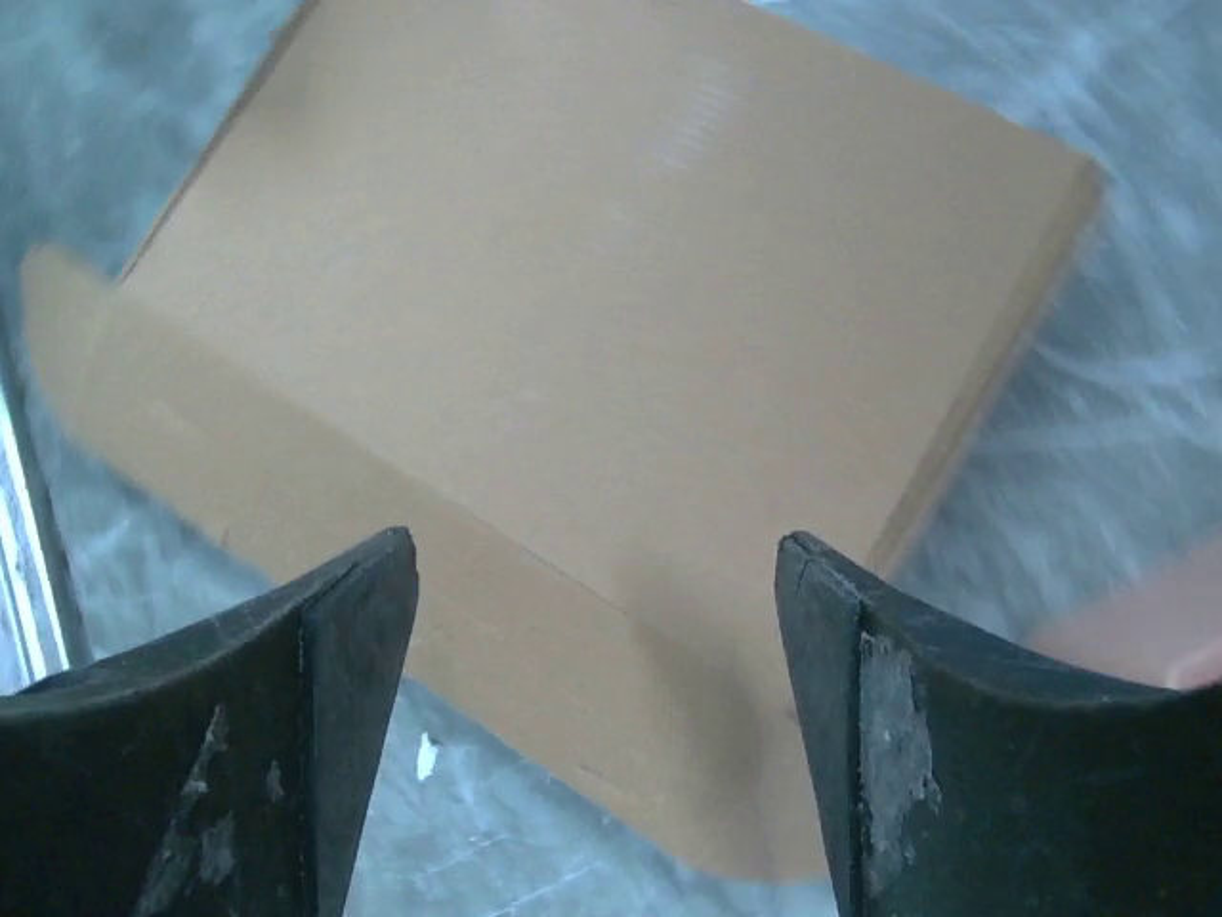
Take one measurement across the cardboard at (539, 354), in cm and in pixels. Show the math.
Physical size ≈ 25.7 cm
Edges: (183, 196), (919, 523)
Size in the image = √((919 - 183)² + (523 - 196)²) = 805 px
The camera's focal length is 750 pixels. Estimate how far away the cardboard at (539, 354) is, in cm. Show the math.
Depth = focal length × physical size / size in the image = 750 × 25.7 / 805 = 23.9 cm
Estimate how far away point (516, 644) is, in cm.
22.2
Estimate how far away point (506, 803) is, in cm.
27.2
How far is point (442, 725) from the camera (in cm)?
27.9
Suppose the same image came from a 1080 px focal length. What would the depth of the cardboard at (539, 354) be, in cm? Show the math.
Depth = focal length × physical size / size in the image = 1080 × 25.7 / 805 = 34.5 cm
